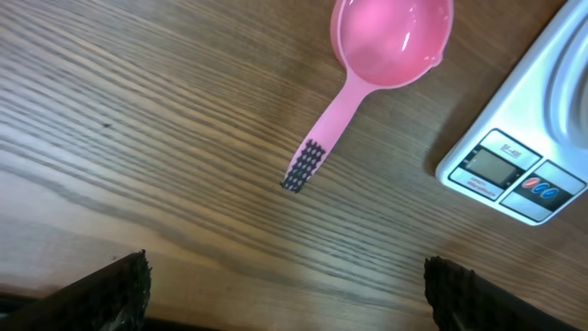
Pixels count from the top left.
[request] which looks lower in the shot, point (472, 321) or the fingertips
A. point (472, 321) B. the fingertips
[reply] A
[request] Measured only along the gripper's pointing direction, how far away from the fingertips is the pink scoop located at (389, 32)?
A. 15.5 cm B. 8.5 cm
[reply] A
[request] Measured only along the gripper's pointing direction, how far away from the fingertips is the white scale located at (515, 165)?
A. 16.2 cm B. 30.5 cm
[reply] A
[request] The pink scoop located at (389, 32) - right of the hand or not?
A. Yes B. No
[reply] A
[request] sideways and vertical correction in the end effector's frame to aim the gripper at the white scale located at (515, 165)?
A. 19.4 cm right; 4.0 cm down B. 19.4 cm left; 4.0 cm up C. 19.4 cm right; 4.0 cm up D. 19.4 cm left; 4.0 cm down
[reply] A
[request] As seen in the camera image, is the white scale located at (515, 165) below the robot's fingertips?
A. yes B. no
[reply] B
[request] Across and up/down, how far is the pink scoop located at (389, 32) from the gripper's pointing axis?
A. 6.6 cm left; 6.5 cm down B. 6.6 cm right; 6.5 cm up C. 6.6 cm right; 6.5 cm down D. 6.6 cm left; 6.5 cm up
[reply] B
